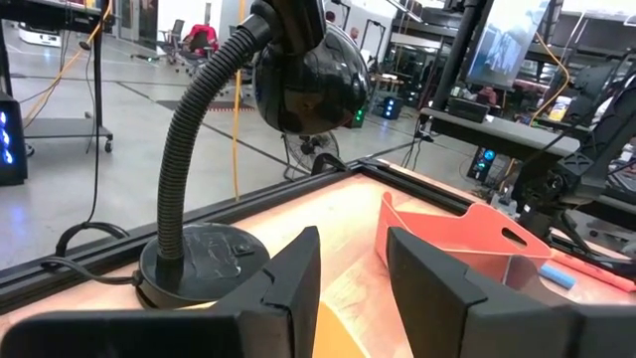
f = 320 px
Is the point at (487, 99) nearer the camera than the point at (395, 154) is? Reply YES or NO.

YES.

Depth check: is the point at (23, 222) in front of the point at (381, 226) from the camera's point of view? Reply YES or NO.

NO.

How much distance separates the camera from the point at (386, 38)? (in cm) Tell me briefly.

From where the picture was taken, the point at (386, 38) is about 549.4 centimetres away.

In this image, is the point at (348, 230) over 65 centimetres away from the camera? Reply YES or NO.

NO.

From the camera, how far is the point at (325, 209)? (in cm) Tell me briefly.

The point at (325, 209) has a depth from the camera of 54.1 centimetres.

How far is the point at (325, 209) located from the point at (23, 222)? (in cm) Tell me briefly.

Going straight from the point at (325, 209) to the point at (23, 222) covers 188.2 centimetres.

